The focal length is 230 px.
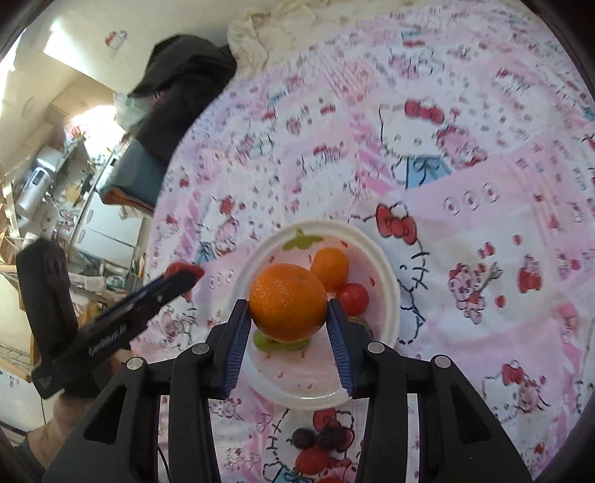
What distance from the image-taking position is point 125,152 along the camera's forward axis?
1.517 ft

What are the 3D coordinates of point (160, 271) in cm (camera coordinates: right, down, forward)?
(-25.0, 4.6, 39.7)

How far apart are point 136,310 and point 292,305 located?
0.102 metres

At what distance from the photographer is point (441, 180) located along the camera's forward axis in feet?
0.576

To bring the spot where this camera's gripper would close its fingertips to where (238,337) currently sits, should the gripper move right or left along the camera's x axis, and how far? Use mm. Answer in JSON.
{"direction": "left", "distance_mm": 22}

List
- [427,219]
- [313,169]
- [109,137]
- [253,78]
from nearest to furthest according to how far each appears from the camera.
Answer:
[427,219] < [313,169] < [253,78] < [109,137]

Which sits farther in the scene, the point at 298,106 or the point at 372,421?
the point at 298,106

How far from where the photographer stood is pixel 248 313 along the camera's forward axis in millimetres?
112

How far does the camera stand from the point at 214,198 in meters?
0.399

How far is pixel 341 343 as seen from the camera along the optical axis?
85 millimetres

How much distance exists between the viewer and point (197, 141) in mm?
473

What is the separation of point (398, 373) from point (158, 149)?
0.679 metres

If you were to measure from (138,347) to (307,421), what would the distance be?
1.198ft

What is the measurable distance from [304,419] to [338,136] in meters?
0.345

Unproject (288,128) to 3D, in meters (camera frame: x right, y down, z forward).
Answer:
(0.000, -0.202, 0.354)

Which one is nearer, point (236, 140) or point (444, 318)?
point (444, 318)

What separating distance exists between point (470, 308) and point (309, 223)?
18.4 cm

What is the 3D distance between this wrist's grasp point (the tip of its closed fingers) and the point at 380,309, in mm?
99

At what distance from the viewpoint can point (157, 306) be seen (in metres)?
0.144

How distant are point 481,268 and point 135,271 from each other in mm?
2496

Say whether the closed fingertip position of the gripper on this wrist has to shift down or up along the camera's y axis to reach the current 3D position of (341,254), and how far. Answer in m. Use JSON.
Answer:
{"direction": "up", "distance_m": 0.030}

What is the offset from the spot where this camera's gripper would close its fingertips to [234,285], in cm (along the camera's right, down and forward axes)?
(-6.9, 1.2, 14.9)

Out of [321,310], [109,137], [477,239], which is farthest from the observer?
[109,137]

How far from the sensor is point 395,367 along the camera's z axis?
0.063 meters

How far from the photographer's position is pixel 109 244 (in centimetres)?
193.0

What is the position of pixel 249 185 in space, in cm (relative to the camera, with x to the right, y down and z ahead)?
(-6.3, -10.0, 35.7)

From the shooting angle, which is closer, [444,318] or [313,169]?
[444,318]
